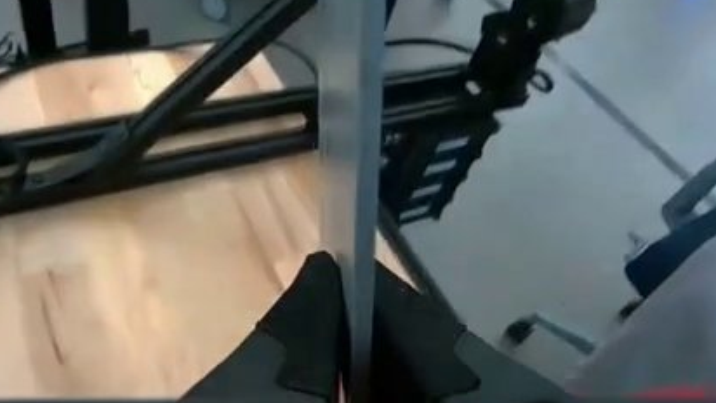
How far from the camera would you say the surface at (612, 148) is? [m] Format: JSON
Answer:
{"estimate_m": 2.21}
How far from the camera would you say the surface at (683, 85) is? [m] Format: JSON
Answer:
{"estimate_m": 2.67}
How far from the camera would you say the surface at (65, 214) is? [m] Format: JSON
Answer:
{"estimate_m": 0.43}
